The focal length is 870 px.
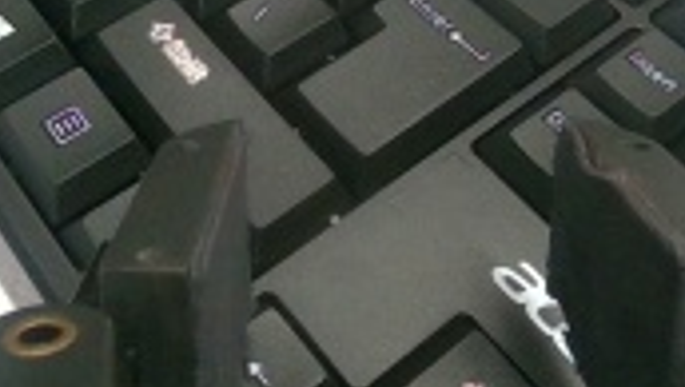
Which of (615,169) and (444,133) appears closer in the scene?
(615,169)

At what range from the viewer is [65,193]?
0.408 ft

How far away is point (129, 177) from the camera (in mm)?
129

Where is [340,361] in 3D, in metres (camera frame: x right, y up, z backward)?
(0.000, -0.022, -0.115)

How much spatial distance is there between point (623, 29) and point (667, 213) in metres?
0.071

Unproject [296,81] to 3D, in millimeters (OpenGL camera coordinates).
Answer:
(-7, 18, -138)

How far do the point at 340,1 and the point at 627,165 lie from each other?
2.72 inches

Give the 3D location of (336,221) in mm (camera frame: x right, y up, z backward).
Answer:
(-1, -4, -126)

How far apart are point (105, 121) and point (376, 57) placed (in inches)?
1.68

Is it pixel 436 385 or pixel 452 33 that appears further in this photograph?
pixel 452 33

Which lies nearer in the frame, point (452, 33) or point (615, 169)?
point (615, 169)

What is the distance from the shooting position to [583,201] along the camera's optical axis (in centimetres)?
8.9

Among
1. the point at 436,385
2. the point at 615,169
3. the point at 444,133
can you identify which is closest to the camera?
the point at 615,169

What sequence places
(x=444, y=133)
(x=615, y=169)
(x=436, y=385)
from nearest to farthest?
(x=615, y=169) → (x=436, y=385) → (x=444, y=133)

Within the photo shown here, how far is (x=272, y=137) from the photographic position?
12.9 cm

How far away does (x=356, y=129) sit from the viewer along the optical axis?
0.129 m

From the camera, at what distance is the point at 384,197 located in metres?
0.127

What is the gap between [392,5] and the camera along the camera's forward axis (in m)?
0.140

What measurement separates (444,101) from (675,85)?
0.117 ft

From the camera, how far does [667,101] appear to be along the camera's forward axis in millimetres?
131

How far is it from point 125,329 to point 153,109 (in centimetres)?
6.5

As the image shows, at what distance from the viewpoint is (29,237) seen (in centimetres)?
12.5

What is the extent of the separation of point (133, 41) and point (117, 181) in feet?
0.078
